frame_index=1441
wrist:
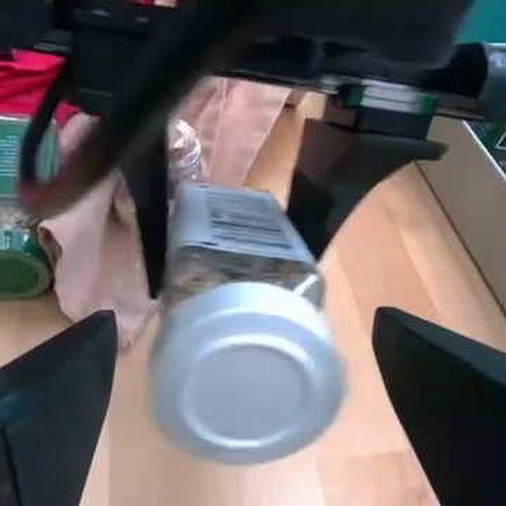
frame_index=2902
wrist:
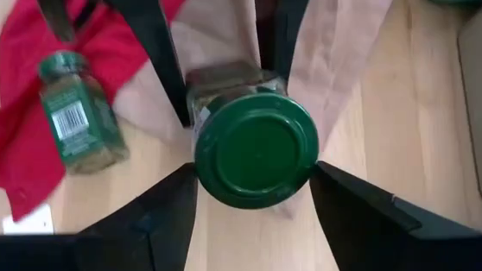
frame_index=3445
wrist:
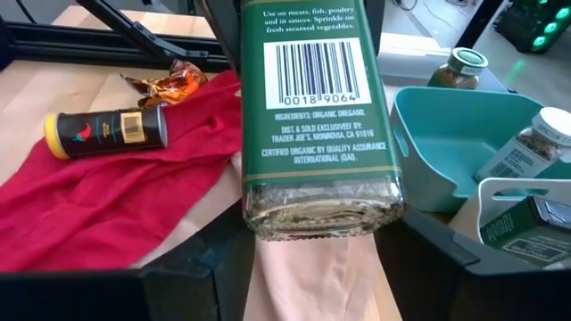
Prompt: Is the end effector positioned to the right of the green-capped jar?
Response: No.

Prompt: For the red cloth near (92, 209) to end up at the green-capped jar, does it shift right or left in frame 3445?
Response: right

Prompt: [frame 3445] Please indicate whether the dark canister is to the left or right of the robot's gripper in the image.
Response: left

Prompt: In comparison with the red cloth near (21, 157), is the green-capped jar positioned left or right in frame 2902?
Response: right

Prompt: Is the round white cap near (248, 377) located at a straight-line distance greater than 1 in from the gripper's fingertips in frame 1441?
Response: No.

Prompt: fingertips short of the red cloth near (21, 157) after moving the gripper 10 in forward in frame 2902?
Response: No.

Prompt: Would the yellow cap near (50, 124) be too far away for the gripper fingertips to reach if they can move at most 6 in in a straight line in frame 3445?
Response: Yes.

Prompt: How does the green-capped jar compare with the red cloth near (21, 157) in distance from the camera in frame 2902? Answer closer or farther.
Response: closer

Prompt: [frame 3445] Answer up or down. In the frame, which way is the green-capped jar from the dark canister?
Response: up

